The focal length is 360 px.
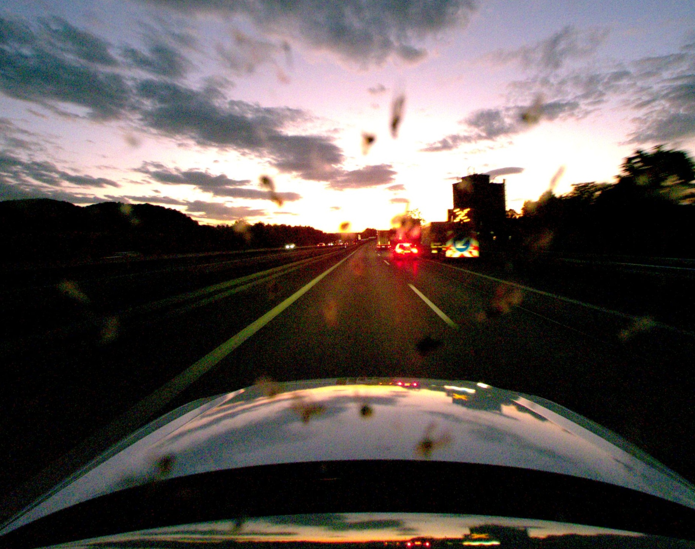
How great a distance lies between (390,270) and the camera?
64.3 feet

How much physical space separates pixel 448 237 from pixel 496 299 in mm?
18119

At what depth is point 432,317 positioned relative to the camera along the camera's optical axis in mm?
7327

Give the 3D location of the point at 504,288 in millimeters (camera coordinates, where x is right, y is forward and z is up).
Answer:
(4976, 11384, -450)

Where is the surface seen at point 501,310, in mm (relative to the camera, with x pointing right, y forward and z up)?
(3387, 7950, -774)

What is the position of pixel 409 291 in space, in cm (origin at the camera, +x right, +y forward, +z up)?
(189, 1107, -52)

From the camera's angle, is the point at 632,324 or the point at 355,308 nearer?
the point at 632,324

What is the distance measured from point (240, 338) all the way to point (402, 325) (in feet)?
9.21

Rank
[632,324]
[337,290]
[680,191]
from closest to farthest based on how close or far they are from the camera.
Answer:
[632,324] → [337,290] → [680,191]

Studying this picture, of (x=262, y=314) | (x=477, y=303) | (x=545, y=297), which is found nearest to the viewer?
(x=262, y=314)

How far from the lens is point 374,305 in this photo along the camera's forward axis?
8961 mm

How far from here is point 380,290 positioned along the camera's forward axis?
37.9 ft

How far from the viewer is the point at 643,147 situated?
42039mm

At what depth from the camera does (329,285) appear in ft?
42.8

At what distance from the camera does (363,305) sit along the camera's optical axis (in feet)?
29.2

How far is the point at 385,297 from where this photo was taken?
10.3 metres

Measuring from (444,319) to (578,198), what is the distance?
6453 centimetres

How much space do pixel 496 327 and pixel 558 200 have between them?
3112 inches

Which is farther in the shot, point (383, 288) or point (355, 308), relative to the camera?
point (383, 288)

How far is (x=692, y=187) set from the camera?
3698cm

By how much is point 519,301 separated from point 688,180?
4303cm

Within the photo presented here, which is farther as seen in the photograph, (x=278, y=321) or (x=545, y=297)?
(x=545, y=297)

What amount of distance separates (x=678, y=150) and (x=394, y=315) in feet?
163
